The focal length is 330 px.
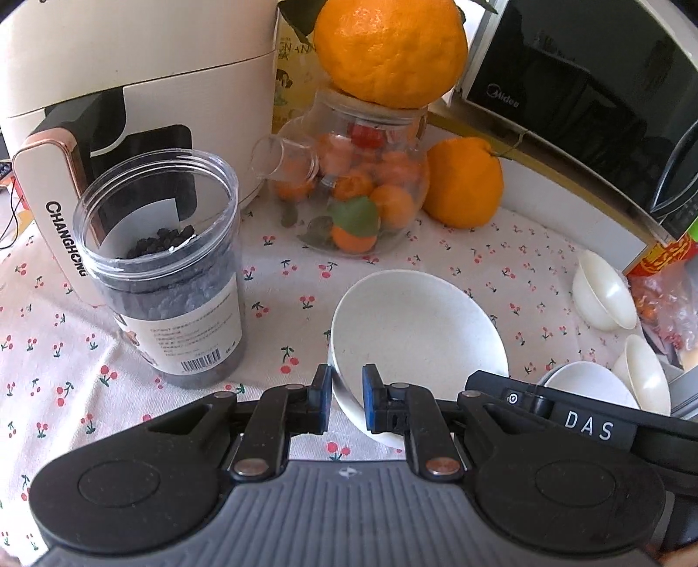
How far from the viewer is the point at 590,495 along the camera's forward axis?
4.0cm

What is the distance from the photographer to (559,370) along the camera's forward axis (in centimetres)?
18.5

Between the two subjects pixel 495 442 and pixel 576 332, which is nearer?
pixel 495 442

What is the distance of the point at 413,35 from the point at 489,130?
11.31 inches

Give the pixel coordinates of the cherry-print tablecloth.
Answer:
(57, 349)

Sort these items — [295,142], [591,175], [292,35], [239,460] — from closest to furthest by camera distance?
1. [239,460]
2. [295,142]
3. [292,35]
4. [591,175]

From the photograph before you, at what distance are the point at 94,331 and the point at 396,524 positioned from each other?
224 mm

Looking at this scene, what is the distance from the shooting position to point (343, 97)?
176 mm

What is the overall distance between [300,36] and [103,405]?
0.265m

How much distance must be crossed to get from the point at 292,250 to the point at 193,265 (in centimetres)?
15.3

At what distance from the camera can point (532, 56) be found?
0.705 ft

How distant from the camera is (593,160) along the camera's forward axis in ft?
0.926

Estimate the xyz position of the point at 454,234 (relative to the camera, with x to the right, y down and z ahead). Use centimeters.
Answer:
(11.3, -6.3, 31.9)

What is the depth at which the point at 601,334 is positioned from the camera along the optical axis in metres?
0.300

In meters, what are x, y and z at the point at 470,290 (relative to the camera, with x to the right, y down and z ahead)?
(0.113, -0.005, 0.279)

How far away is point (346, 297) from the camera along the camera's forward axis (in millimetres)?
173

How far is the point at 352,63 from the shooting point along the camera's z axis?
0.465 ft

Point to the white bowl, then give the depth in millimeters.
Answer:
(417, 332), 198 millimeters

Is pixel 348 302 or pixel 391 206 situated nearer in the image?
pixel 348 302
